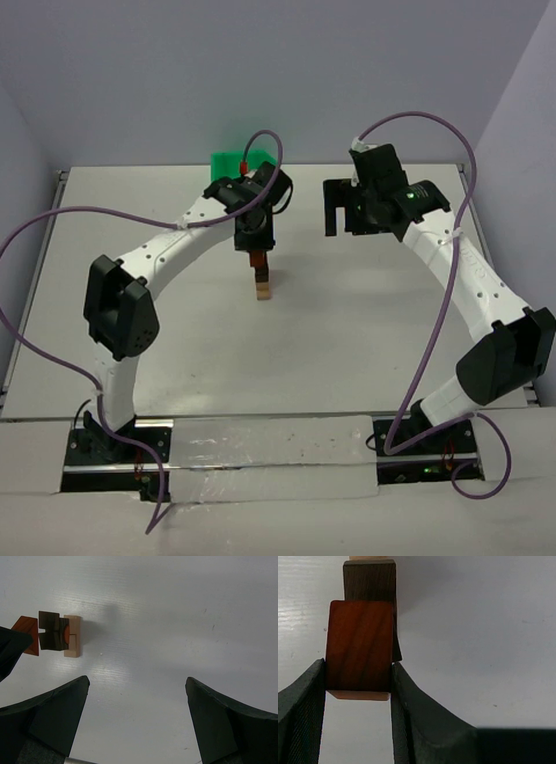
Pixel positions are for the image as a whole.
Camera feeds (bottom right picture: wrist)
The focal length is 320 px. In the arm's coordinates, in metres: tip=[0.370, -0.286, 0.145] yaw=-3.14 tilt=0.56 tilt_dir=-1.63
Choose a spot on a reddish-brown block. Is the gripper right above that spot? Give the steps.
Reddish-brown block: pixel (360, 643)
Spot straight below the gripper: (358, 665)
Offset right in the picture ≈ 0.001 m
Offset up in the picture ≈ 0.011 m
Picture right, in the arm's axes = (cos(yaw), sin(yaw)) = (cos(-3.14), sin(-3.14)) = (-1.000, -0.002)
Picture up, in the arm's axes = (-sin(yaw), cos(yaw)) = (0.002, -1.000)
Move = offset right × picture right + offset up × picture up = 0.001 × (-1.000, -0.002) + 0.011 × (0.002, -1.000) = (-0.001, -0.011) m
Target = tip + move = (0.370, -0.286) + (-0.001, -0.011) = (0.369, -0.297) m
Length of the move = √((-0.001)² + (-0.011)²) = 0.011 m
Lined up (within 0.02 m)? 0.011 < 0.02, so yes
